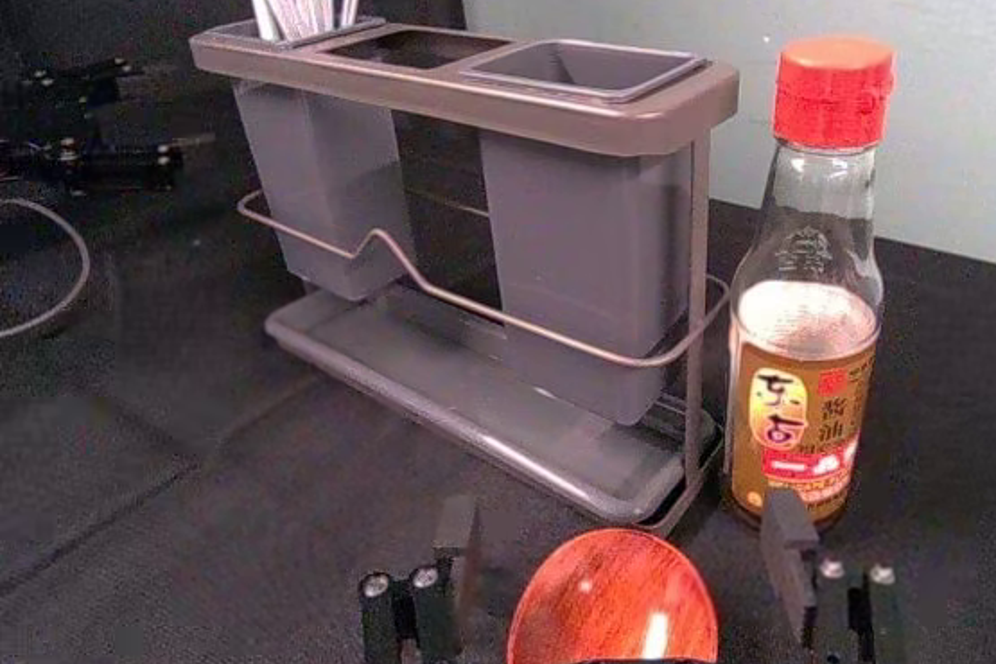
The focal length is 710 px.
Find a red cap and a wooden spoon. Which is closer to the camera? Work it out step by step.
Red cap: at (835, 81), depth ~ 18.0 cm
Wooden spoon: at (616, 594), depth ~ 21.2 cm
Comparison: 18.0 < 21.2
Closer to the camera: red cap
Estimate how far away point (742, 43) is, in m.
0.770
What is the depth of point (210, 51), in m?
0.292
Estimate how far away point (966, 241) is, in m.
0.728
